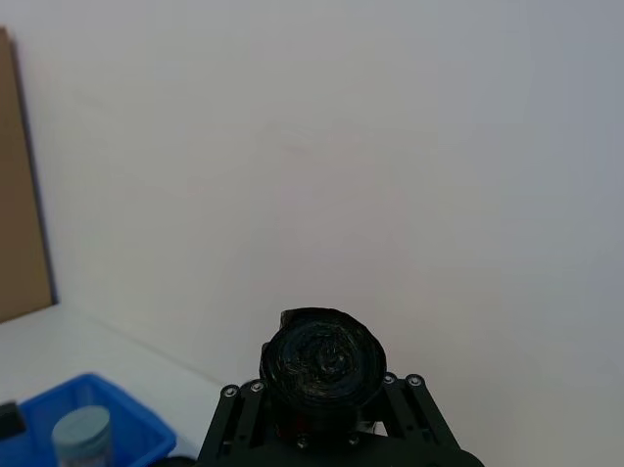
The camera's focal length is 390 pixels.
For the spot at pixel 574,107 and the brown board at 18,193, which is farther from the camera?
the brown board at 18,193
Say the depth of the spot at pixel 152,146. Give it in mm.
around 522 mm
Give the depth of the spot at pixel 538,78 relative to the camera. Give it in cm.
around 28.1 cm
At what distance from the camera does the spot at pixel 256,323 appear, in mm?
around 493 mm
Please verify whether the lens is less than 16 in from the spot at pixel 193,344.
no
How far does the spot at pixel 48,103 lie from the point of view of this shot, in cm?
around 62.8 cm
